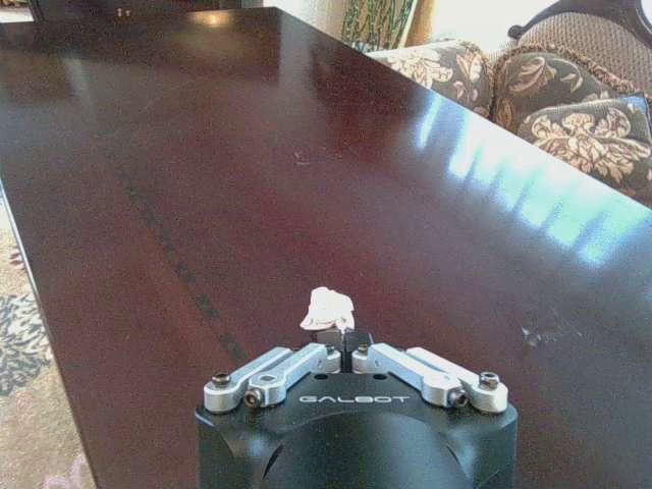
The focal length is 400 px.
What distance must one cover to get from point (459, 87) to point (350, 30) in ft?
5.405

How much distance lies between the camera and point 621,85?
3.811ft

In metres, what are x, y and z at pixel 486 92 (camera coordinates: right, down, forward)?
(0.552, -0.517, 1.323)

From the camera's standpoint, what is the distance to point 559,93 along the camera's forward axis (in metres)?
1.203

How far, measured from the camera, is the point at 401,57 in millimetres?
1206

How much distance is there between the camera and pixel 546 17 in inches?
54.82

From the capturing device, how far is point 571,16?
52.26 inches

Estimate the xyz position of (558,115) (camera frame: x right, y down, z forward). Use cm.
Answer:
(68.9, -38.1, 114.5)

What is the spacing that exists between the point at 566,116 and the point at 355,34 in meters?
1.840

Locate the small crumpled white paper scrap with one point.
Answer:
(327, 308)

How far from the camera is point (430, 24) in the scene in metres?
2.337

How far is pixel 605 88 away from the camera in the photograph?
116.4cm

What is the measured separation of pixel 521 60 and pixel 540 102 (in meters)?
0.162

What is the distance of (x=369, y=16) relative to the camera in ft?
8.009

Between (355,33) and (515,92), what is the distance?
64.19 inches
